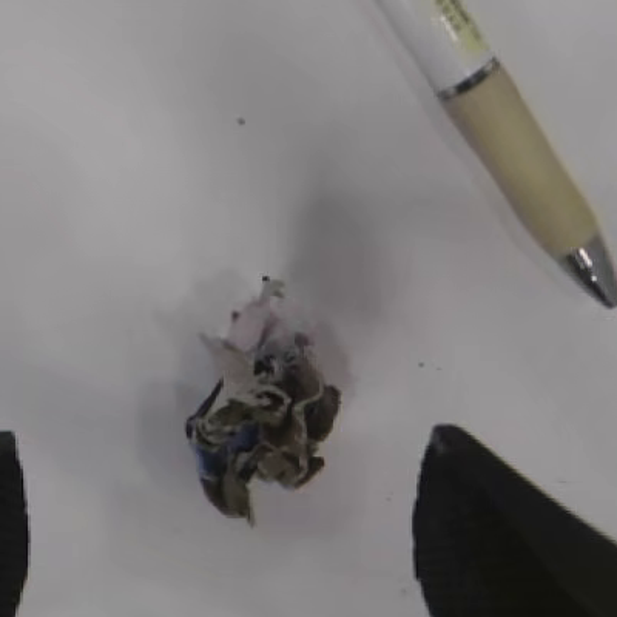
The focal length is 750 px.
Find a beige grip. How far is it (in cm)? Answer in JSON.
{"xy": [492, 116], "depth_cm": 13.7}
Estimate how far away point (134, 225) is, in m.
0.16
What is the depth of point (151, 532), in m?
0.18
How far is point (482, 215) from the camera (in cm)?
15.2
